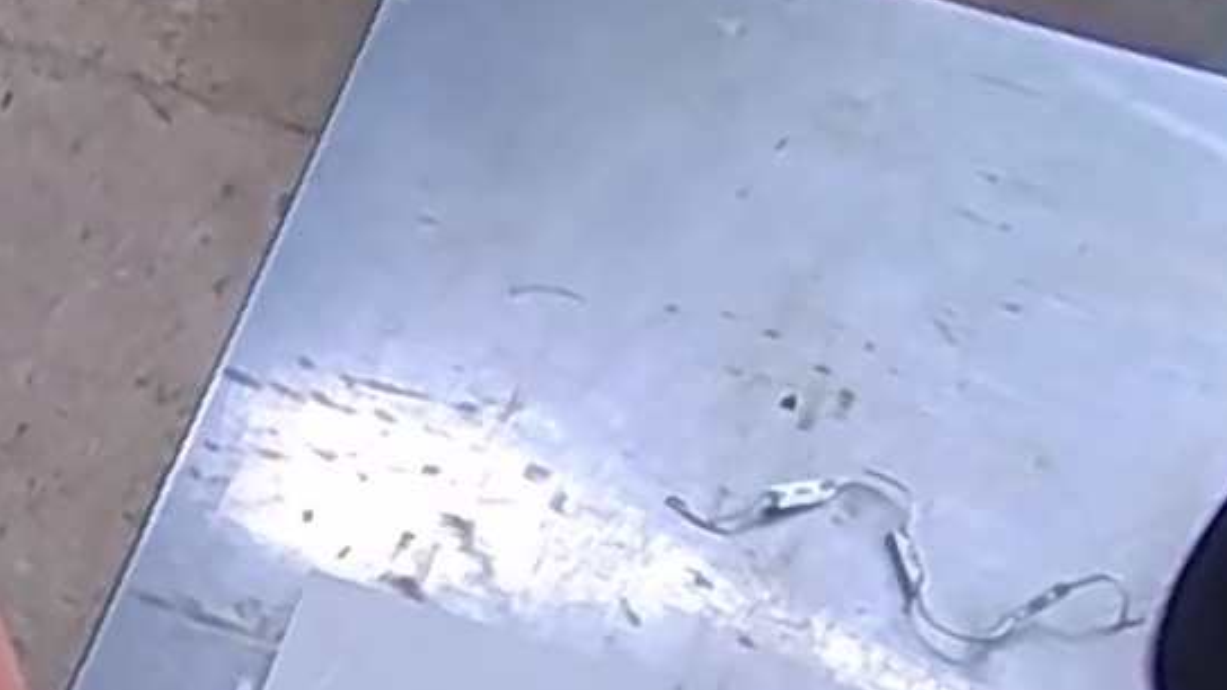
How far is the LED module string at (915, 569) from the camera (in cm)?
61.7
